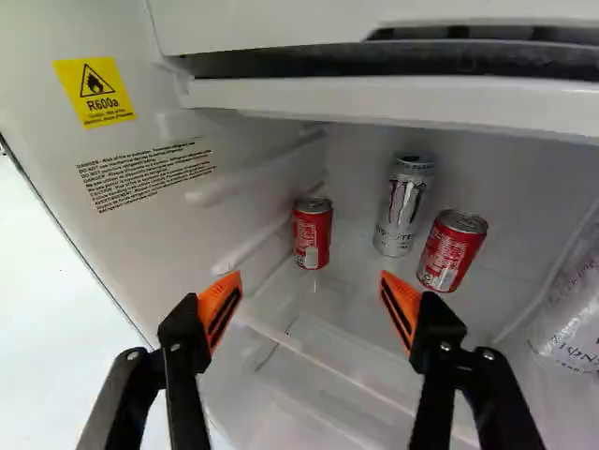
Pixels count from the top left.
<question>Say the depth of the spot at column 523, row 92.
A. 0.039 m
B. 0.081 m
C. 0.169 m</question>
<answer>B. 0.081 m</answer>
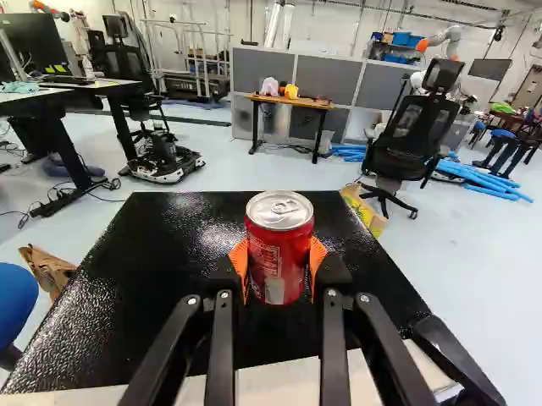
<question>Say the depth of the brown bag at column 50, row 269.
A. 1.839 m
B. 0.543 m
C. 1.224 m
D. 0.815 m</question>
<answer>D. 0.815 m</answer>
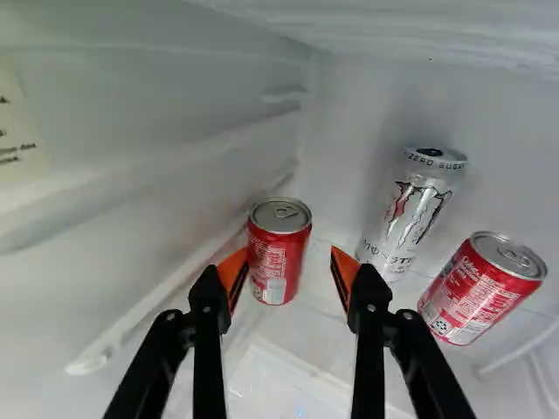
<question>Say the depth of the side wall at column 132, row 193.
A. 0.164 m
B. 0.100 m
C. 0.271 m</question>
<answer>B. 0.100 m</answer>
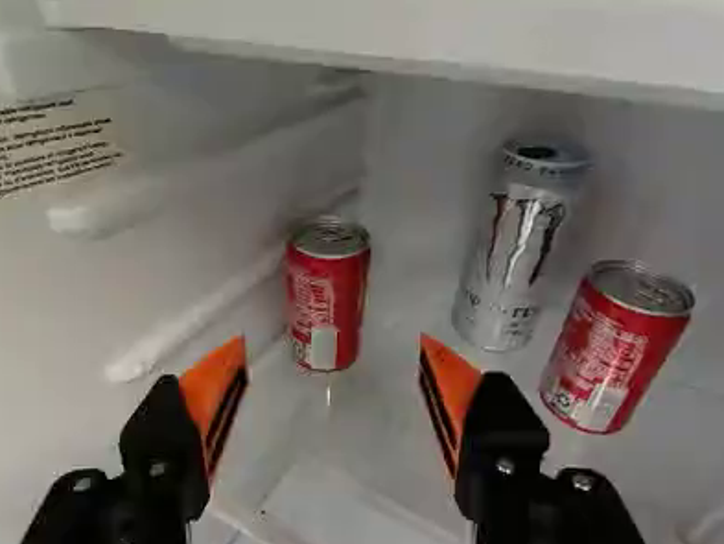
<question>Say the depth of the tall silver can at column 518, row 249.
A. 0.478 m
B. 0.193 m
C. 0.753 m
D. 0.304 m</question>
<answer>D. 0.304 m</answer>
